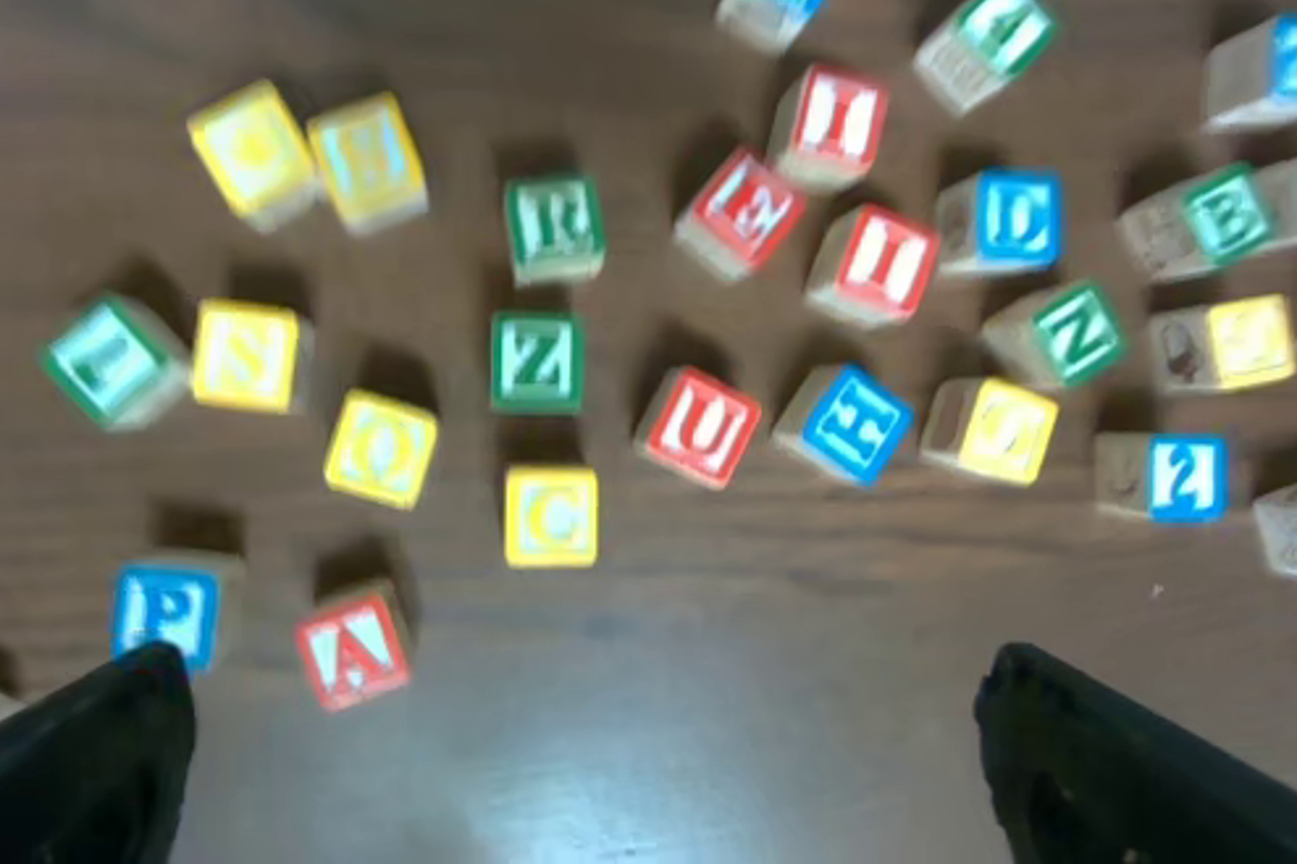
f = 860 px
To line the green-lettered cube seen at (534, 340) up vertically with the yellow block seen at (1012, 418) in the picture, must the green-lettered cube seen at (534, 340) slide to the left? no
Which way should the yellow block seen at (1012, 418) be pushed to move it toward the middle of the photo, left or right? left
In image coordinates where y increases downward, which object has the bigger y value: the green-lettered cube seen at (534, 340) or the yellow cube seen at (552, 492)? the yellow cube
